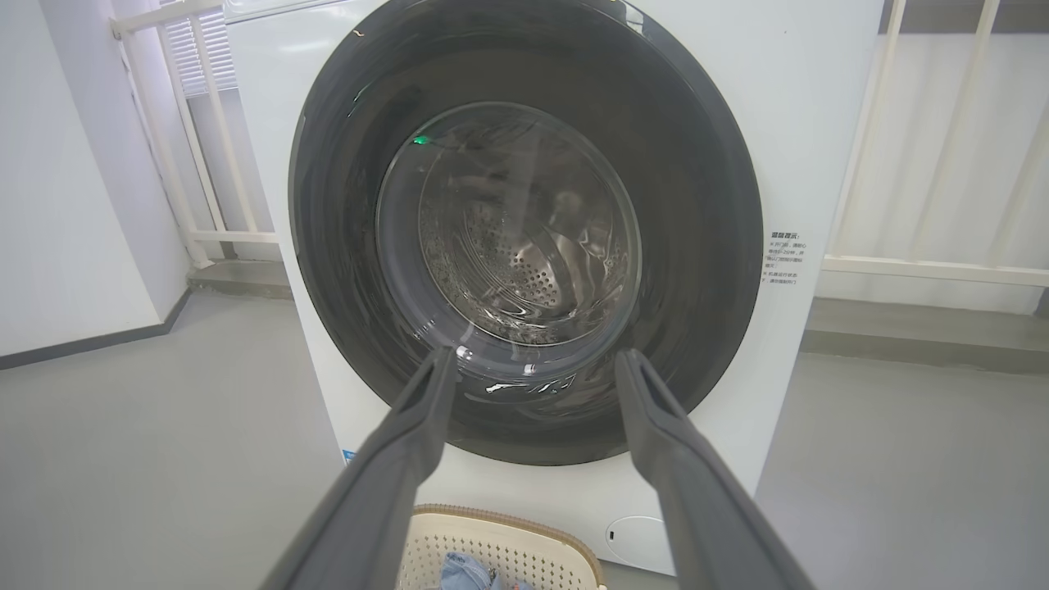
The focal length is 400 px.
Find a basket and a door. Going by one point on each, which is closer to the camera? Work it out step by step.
Basket: at (507, 541), depth ≈ 47.3 cm
Door: at (697, 246), depth ≈ 31.0 cm
Comparison: 31.0 < 47.3
Closer to the camera: door
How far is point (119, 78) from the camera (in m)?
1.199
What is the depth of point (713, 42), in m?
0.281
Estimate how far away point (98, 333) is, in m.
1.149
